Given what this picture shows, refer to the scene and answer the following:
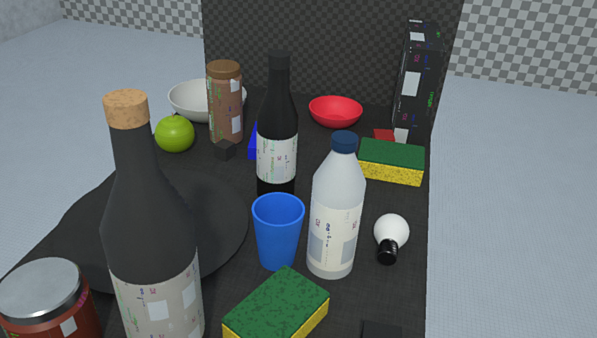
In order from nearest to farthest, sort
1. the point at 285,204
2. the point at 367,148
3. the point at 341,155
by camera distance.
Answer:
the point at 341,155 → the point at 285,204 → the point at 367,148

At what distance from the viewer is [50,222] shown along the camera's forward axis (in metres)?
1.743

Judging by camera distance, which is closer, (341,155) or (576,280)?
(341,155)

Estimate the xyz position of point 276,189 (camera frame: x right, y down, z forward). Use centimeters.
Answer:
(-3.4, 3.0, 69.0)

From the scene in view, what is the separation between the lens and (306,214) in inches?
27.18

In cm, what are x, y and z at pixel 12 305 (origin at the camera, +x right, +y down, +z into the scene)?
(-26.0, 12.4, 41.5)

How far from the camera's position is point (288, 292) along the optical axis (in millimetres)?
521

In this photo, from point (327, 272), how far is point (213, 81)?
1.238 feet

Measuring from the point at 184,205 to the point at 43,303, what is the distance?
0.559 feet

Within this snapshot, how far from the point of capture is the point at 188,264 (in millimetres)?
393

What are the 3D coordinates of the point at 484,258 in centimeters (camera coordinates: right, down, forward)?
(69.3, 33.4, 169.8)

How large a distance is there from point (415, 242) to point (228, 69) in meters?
0.407

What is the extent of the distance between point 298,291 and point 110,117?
301 mm

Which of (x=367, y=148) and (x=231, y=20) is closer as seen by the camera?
(x=367, y=148)

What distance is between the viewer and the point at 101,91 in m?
2.674

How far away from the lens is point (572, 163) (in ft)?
7.499

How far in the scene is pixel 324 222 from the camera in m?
0.536

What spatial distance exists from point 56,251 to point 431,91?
62.6cm

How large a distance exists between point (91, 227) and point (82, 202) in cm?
5.3

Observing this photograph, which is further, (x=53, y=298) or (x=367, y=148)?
(x=367, y=148)

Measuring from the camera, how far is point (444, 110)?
2702mm

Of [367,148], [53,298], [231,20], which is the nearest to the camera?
[53,298]

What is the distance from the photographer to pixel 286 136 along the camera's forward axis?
0.641 metres
